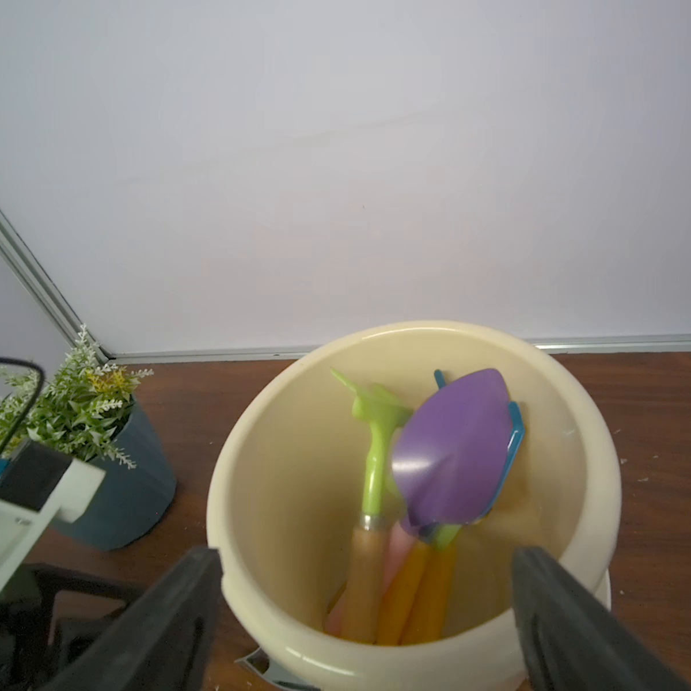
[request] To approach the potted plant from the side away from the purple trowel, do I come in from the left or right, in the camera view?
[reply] left
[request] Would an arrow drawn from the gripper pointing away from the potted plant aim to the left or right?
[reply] right
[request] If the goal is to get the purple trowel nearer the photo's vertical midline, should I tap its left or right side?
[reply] right
